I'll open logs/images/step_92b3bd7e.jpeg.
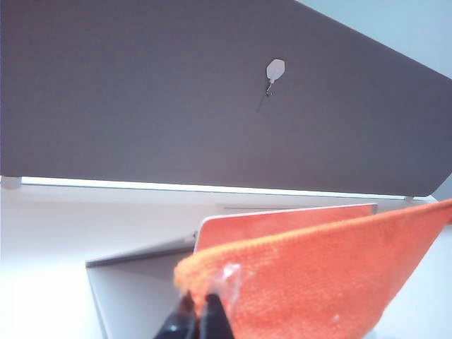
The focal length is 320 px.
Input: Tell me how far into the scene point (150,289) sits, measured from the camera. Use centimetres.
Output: 38.0 centimeters
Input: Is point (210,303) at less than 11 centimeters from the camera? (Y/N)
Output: Y
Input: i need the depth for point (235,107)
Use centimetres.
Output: 49.1 centimeters
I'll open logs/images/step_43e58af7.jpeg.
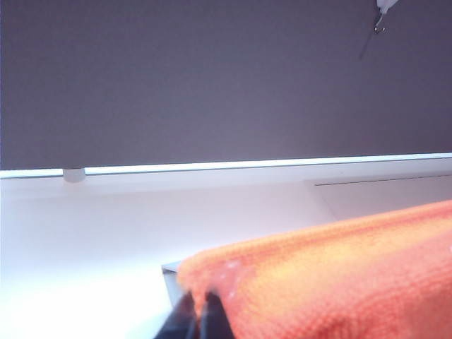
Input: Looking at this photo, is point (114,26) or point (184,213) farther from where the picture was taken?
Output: point (184,213)
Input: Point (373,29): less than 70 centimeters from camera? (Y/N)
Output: Y
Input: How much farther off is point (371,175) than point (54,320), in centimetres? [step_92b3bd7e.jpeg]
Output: 46.4 centimeters
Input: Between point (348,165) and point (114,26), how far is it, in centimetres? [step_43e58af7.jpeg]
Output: 40.4 centimeters
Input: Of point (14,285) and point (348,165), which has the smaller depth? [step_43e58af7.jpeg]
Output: point (14,285)
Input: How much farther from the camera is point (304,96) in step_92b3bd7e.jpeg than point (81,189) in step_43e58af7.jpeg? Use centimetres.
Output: 15.6 centimeters
